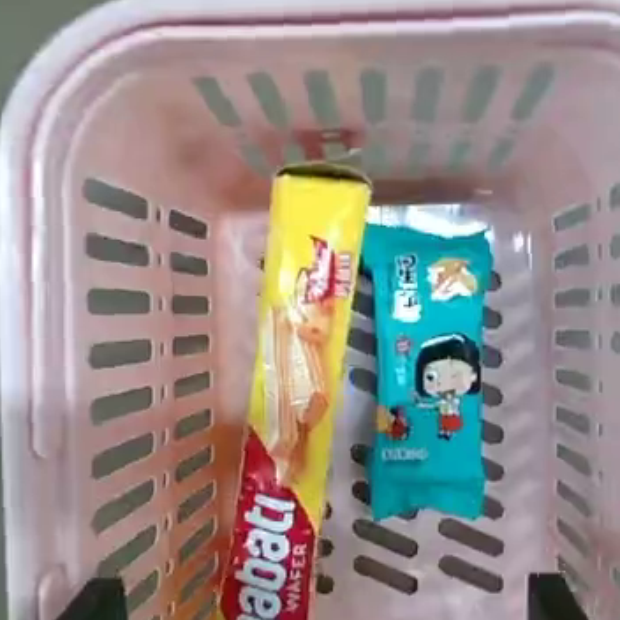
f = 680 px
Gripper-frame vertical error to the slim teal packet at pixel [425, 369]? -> up: 1.1 in
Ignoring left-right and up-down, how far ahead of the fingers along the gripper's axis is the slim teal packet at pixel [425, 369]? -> around 5.5 in
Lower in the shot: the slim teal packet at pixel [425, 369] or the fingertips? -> the fingertips
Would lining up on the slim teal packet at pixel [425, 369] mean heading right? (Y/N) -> Y
